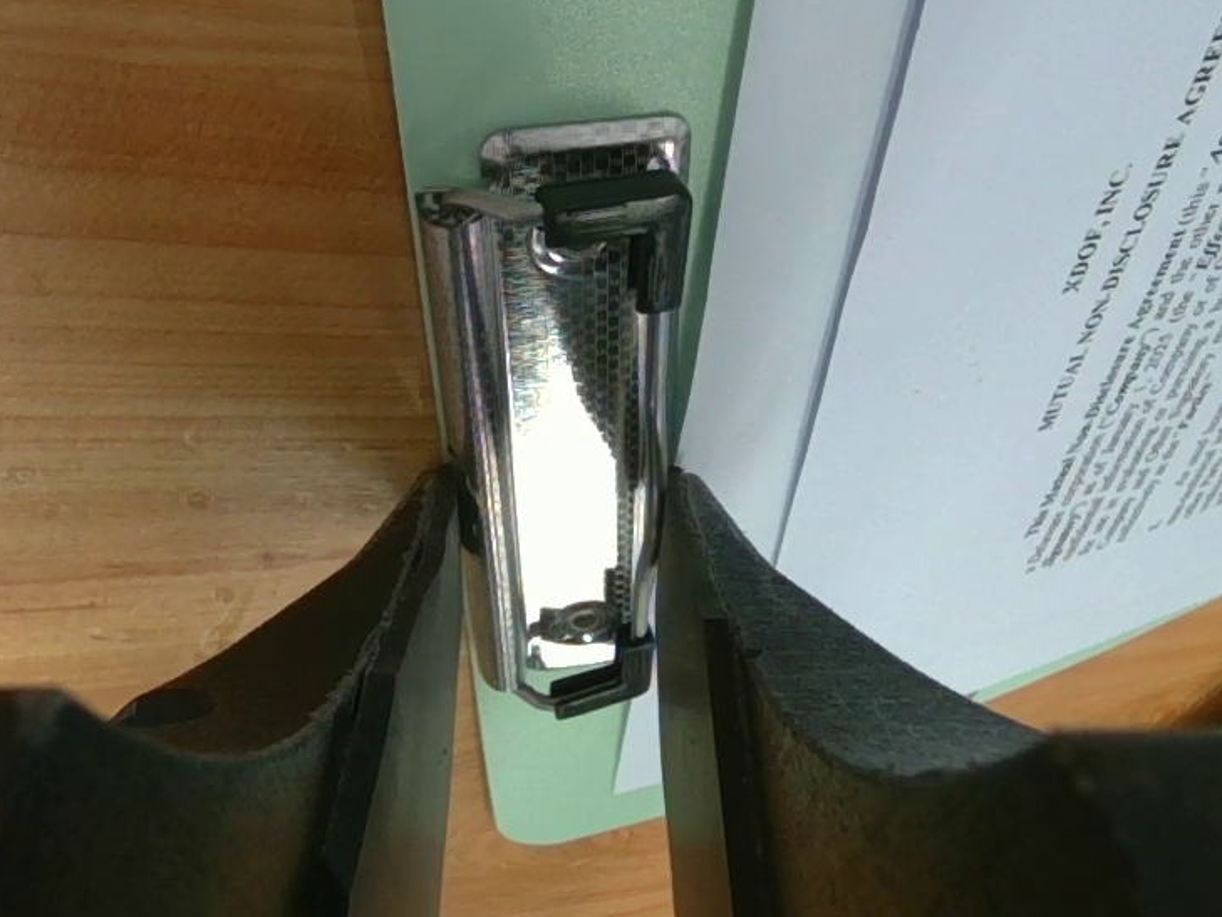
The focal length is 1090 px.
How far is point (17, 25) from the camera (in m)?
0.097
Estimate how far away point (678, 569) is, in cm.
10.8
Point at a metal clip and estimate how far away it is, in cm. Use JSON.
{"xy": [557, 243], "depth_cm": 12.0}
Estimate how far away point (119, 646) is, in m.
0.148
